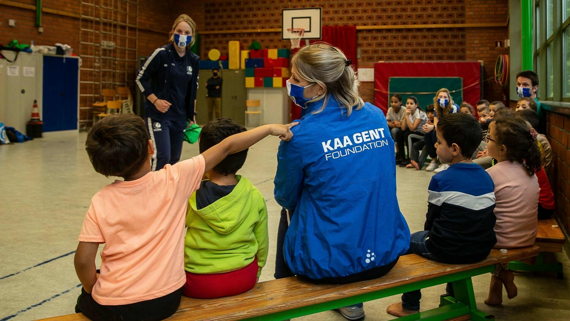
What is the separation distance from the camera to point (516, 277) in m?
2.82

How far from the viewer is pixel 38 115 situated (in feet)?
37.0

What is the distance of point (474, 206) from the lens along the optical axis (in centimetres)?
208

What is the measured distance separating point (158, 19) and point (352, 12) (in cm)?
591

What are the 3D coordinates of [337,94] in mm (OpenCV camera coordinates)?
(186, -236, 1841)

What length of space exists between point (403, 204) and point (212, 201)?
10.7 ft

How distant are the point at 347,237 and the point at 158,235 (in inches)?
24.5

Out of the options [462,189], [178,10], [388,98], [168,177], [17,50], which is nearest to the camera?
[168,177]

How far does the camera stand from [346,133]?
1.78m

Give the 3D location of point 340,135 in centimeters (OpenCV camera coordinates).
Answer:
(19, -9, 177)

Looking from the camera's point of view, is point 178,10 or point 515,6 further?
point 178,10

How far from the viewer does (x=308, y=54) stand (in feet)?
5.99

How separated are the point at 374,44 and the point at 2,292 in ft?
44.3

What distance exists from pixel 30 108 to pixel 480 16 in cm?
1149

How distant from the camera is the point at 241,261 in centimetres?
176

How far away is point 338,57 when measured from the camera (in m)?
1.83

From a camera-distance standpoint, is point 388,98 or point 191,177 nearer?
point 191,177

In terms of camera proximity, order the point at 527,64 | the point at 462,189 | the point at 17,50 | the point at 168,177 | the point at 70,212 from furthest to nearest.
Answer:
the point at 17,50 → the point at 527,64 → the point at 70,212 → the point at 462,189 → the point at 168,177

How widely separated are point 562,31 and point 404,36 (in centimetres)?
995

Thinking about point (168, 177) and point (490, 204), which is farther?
point (490, 204)

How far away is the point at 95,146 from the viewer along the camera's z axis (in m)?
1.53

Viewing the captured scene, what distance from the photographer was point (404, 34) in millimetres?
14617

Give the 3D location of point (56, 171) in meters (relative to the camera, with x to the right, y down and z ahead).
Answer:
(-2.91, 0.13, 6.60)
